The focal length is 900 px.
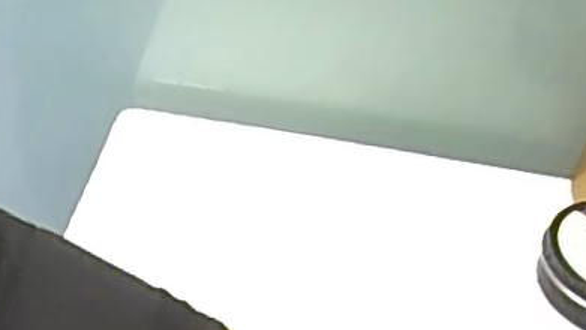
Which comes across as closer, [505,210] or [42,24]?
[505,210]

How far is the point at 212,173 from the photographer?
650 mm

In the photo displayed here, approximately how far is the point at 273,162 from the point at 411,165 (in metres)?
0.097

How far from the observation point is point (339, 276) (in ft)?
2.267

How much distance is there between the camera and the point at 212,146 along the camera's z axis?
0.631 meters

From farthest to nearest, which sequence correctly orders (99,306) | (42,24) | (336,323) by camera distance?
1. (42,24)
2. (336,323)
3. (99,306)

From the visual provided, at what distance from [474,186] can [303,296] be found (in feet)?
0.524

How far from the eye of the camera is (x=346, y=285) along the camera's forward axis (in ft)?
2.276

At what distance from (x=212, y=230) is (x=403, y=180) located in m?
0.149

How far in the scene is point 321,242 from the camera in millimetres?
680

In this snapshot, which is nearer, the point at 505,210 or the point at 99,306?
the point at 99,306

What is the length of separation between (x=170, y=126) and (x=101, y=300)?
33.7cm

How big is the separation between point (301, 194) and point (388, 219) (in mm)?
67

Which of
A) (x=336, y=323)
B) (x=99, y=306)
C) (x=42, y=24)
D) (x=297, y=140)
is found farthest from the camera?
(x=42, y=24)

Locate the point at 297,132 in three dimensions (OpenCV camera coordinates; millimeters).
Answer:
(3, -23, 627)

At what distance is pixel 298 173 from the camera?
0.646 metres

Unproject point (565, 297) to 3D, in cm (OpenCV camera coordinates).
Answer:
(15.8, 7.7, 52.9)

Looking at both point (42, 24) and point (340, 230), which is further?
point (42, 24)

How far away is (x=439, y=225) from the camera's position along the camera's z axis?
0.661m

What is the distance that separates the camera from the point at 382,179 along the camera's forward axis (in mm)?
644

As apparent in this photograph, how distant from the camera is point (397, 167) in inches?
25.08

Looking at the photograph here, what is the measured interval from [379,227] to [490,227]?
0.080 metres

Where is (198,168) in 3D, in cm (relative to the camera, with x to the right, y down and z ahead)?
(-6.8, 0.3, 64.7)
